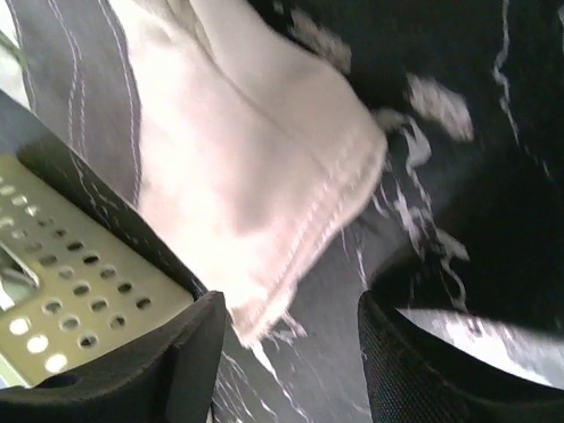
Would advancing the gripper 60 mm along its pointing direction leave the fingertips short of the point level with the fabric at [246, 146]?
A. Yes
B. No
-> B.
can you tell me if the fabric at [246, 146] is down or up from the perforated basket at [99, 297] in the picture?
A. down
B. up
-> B.
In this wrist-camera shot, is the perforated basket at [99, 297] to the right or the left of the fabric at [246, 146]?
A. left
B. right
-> A.
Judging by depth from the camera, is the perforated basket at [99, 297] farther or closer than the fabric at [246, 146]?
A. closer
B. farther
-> B.
